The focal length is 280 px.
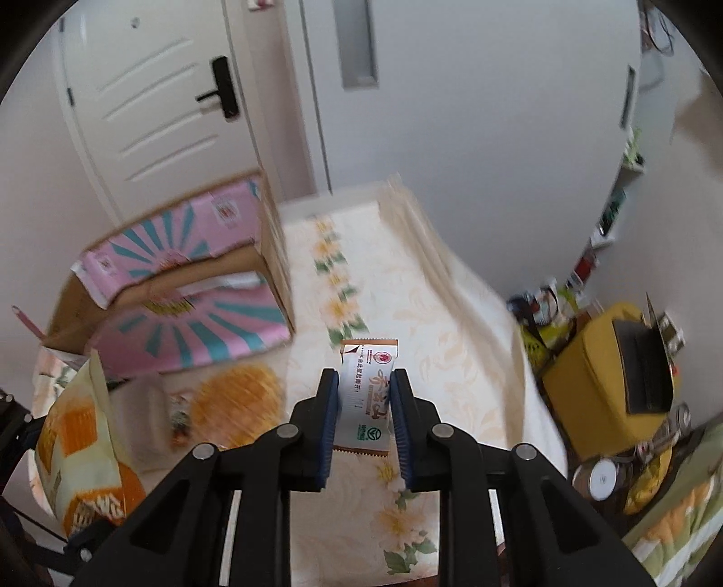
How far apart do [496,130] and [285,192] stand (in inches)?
38.93

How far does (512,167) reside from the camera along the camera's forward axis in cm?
40.5

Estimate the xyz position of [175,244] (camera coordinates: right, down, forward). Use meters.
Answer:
(-0.247, -0.084, 0.300)

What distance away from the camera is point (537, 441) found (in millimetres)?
148

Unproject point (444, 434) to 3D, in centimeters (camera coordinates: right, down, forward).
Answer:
(2.4, 3.6, 7.2)

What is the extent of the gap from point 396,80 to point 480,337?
32.1cm

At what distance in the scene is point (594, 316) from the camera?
0.993m

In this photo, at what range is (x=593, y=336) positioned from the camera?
572 mm

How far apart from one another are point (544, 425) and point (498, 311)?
0.324 feet

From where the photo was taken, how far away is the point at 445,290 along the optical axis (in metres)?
0.251

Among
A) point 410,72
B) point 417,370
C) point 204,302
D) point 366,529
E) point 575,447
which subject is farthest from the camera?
point 575,447

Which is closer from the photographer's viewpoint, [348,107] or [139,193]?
[348,107]

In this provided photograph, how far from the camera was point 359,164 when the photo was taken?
350 mm

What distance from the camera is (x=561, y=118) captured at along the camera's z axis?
325 millimetres

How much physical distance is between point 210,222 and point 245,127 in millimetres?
851

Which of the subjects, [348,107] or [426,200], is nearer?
[348,107]

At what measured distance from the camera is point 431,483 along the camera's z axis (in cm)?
6.2

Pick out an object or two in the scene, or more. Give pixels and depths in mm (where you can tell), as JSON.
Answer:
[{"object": "orange round packet", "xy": [235, 401], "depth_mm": 193}, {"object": "floral tablecloth", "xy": [452, 339], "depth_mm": 241}, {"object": "white door", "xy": [149, 104]}]
